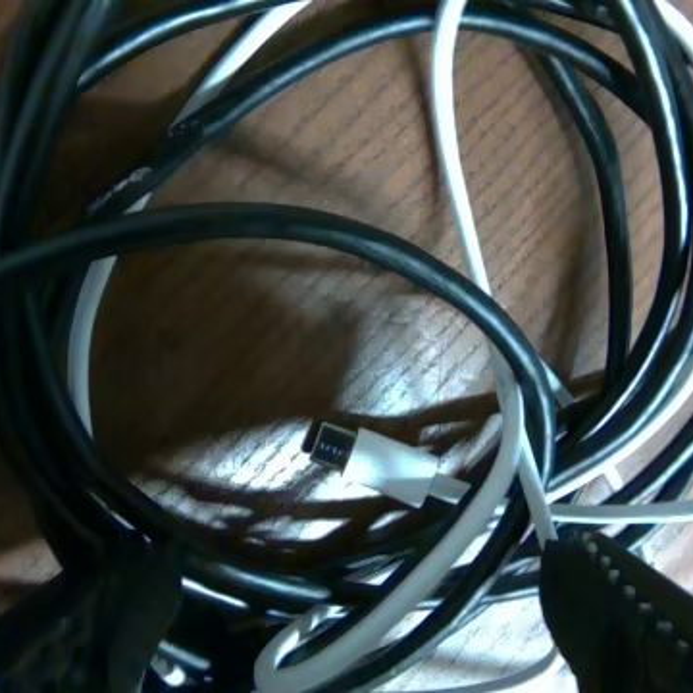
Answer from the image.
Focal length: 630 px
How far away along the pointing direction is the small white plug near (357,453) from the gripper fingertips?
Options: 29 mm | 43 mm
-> 29 mm
